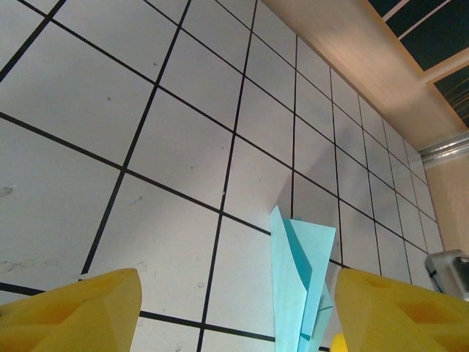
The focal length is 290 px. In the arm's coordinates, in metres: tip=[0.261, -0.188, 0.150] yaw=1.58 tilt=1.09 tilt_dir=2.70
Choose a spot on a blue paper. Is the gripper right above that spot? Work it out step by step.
Blue paper: pixel (302, 245)
Going straight down, the gripper lands at: (98, 301)
Gap right in the image ≈ 0.180 m
Gap up in the image ≈ 0.060 m
Image right, in the arm's axes = (cos(yaw), sin(yaw)) = (cos(1.58), sin(1.58)) = (-0.009, 1.000)
Image up, in the arm's axes = (-sin(yaw), cos(yaw)) = (-1.000, -0.009)
Move = gap right × image right + gap up × image up = 0.180 × (-0.009, 1.000) + 0.060 × (-1.000, -0.009) = (-0.062, 0.179) m
New position = tip + move = (0.261, -0.188) + (-0.062, 0.179) = (0.199, -0.009) m
Length of the move = √((-0.062)² + 0.179²) = 0.189 m
Lined up (within 0.02 m)? 0.189 ≥ 0.02, so no
